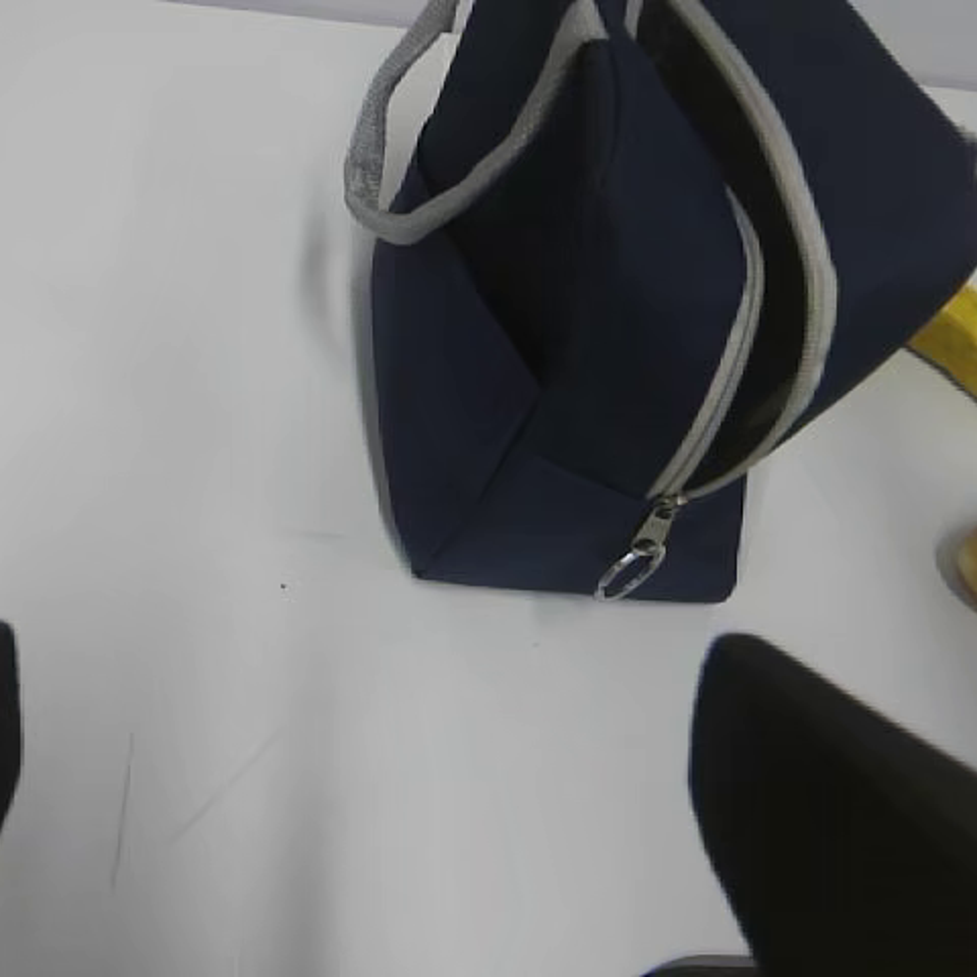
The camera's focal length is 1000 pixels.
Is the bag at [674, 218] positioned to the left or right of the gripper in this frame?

right

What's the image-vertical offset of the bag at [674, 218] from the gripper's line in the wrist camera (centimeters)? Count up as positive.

3.4

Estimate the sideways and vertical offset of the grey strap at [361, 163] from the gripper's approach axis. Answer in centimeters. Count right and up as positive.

(0.2, 3.7)

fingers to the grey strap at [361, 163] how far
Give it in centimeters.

32.9

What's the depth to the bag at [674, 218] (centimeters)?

27.7

